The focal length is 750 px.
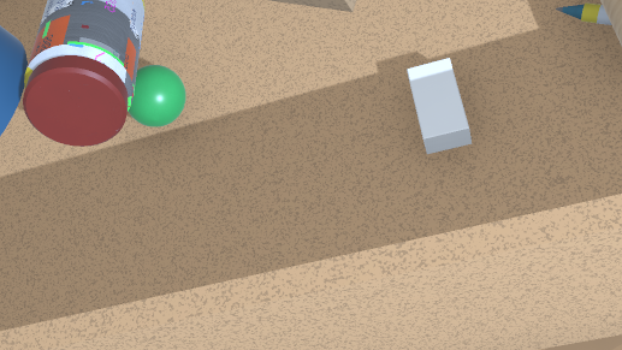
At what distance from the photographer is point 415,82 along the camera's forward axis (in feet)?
1.421

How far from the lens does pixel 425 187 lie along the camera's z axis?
1.374ft

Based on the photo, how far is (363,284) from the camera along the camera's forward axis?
0.276 m

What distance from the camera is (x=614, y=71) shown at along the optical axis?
0.424 m

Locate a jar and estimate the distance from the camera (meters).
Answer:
(84, 59), 0.402 meters

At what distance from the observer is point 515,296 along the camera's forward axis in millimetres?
303

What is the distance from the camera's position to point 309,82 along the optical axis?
0.476 meters
